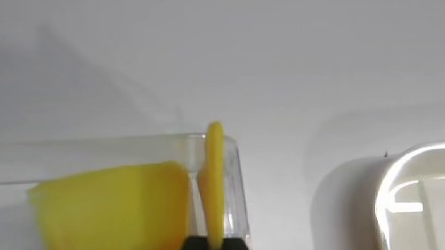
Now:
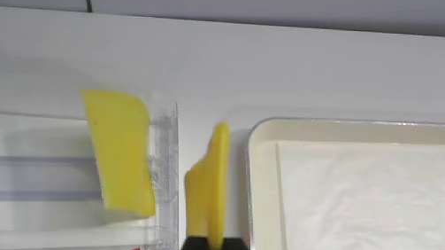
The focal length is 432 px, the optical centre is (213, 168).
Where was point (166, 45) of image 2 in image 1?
[200, 14]
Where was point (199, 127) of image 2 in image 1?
[277, 165]
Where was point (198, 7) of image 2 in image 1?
out of view
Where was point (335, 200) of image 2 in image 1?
out of view
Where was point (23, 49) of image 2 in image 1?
out of view
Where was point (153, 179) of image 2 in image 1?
out of view
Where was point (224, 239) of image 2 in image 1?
on the gripper
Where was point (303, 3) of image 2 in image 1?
out of view
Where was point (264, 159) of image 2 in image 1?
[404, 214]
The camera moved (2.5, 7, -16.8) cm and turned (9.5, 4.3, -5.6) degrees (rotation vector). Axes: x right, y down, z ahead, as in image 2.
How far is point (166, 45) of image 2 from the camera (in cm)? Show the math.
In image 1: (200, 14)
Lens distortion: small
Corrected for the turn = (200, 14) rotated by (-9.5, -4.3, 5.6) degrees = (180, 88)
Shift in y = 88 - 45 = 43 px
Pixels from centre = 88 - 168 = -80 px
Depth = (focal length * move down - pixels from centre * move ahead) / shift = (432 * 7 - (-80) * (-16.8)) / 43 = (3024 - 1344) / 43 = 1680 / 43 = 39.1 cm
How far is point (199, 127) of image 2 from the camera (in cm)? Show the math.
In image 1: (277, 165)
Lens distortion: small
Corrected for the turn = (277, 165) rotated by (-9.5, -4.3, 5.6) degrees = (241, 242)
Shift in y = 242 - 127 = 115 px
Pixels from centre = 242 - 168 = 74 px
Depth = (focal length * move down - pixels from centre * move ahead) / shift = (432 * 7 - 74 * (-16.8)) / 115 = (3024 - (-1243.2)) / 115 = 4267.2 / 115 = 37.1 cm
